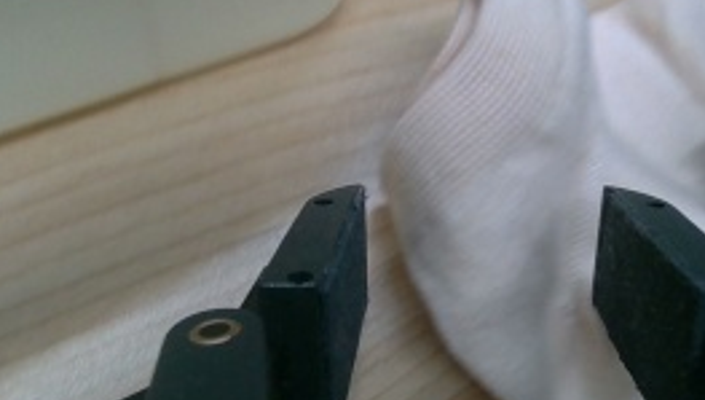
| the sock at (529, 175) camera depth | 9 centimeters |
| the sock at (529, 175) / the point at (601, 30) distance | 7 centimeters |
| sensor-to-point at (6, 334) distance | 10 centimeters |
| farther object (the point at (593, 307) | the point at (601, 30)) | The point at (601, 30) |
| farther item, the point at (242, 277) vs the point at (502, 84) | The point at (242, 277) |
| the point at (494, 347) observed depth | 10 centimeters |
